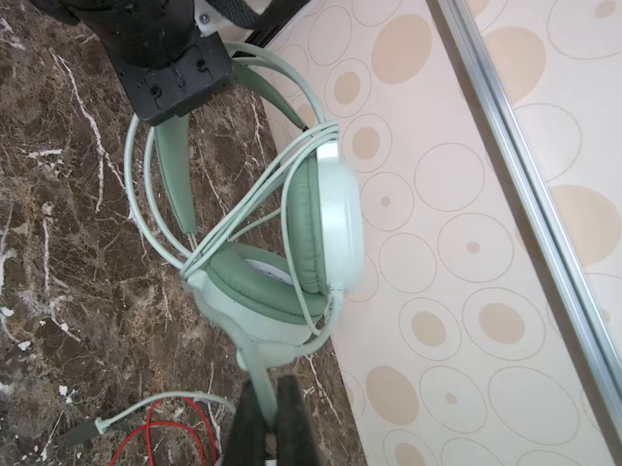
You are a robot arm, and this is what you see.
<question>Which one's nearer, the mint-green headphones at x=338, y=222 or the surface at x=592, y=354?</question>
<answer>The mint-green headphones at x=338, y=222.</answer>
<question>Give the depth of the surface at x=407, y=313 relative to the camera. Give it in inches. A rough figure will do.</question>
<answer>24 inches.</answer>
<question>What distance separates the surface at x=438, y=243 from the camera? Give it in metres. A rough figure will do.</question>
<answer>0.57 metres.</answer>
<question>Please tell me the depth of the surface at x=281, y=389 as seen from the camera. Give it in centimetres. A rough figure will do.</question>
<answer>9 centimetres.</answer>
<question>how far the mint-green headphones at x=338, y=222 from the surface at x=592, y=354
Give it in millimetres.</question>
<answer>432 millimetres.</answer>
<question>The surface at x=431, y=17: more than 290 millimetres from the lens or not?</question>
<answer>Yes.</answer>
